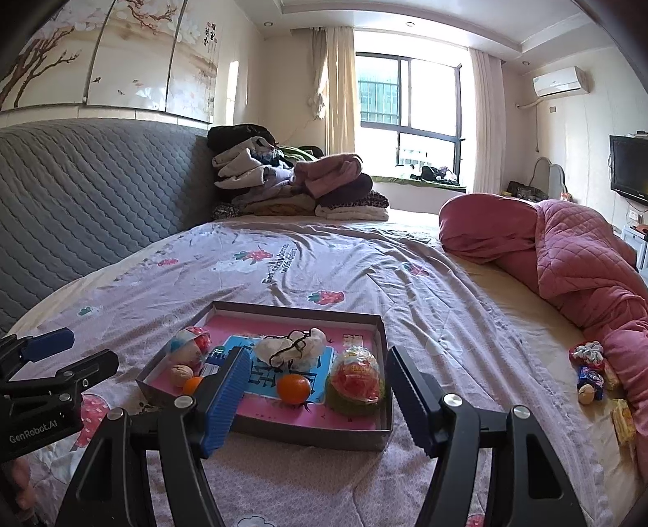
between the point at column 430, row 312 and the point at column 425, row 422 which is further from camera
A) the point at column 425, row 422
B) the point at column 430, row 312
B) the point at column 430, row 312

Need the farther of the point at column 192, row 284 and the point at column 469, row 134 from the camera.
A) the point at column 192, row 284
B) the point at column 469, row 134
B) the point at column 469, row 134

Calculate the distance from the point at column 296, row 233 to the point at column 339, row 120.
A) 2981 mm
B) 2048 mm
C) 1406 mm
D) 4340 mm
B) 2048 mm

